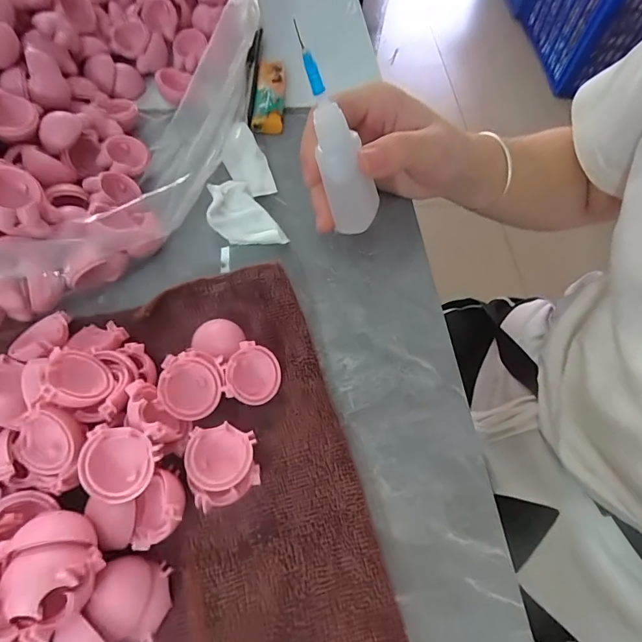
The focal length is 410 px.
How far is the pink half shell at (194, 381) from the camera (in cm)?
20.3
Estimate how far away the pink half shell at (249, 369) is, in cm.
21.5
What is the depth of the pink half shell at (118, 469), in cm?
17.2
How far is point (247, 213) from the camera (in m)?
0.262
